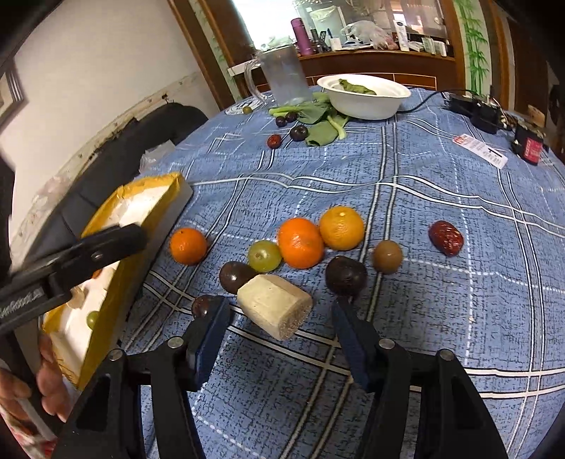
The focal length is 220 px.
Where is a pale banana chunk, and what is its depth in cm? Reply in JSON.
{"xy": [269, 300], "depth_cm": 11.7}
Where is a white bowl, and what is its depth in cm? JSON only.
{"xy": [381, 106], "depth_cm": 23.6}
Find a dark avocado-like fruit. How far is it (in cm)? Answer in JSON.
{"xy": [346, 274], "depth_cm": 12.6}
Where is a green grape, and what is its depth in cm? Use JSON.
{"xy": [263, 255], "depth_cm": 15.0}
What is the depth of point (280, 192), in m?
0.216
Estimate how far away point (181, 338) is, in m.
0.075
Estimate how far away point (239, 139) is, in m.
0.356
